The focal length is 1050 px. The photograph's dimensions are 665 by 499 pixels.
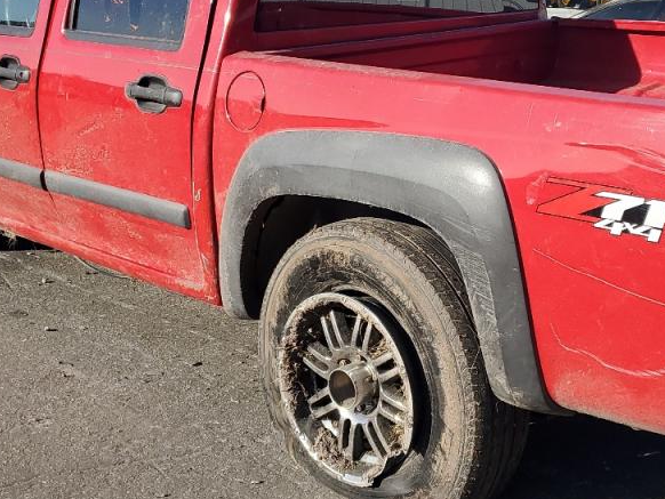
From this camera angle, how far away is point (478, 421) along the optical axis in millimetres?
2929

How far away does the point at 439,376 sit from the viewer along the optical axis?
2960 mm

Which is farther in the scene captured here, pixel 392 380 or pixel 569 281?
pixel 392 380

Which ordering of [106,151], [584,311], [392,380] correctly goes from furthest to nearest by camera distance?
[106,151] → [392,380] → [584,311]

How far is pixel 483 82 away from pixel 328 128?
1.81 feet

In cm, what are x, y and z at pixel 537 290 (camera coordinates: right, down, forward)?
(53, 11, 268)

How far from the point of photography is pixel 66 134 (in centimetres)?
428

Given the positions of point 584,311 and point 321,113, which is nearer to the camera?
point 584,311

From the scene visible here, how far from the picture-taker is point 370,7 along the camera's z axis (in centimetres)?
415

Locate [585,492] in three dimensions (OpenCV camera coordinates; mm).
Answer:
(825, 792, 3381)

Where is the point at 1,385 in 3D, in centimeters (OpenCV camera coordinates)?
(-129, 53, 425)

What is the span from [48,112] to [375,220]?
181 centimetres

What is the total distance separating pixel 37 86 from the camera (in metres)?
4.38

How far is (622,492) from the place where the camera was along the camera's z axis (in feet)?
11.1

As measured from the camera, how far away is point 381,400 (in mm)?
3196

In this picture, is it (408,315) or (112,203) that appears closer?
(408,315)

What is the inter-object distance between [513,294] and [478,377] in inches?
12.1

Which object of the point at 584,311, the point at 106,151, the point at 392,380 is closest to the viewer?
the point at 584,311

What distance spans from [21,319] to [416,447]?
2532 millimetres

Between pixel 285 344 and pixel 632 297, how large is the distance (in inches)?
50.2

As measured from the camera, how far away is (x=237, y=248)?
11.7ft

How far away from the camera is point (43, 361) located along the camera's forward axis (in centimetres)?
449

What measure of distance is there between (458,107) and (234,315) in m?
1.32
